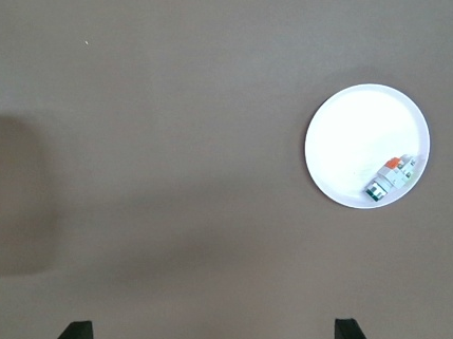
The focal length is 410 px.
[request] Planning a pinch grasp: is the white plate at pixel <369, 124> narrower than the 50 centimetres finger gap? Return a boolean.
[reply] true
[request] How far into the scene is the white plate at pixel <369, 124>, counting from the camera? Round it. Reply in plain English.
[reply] Approximately 61 centimetres.
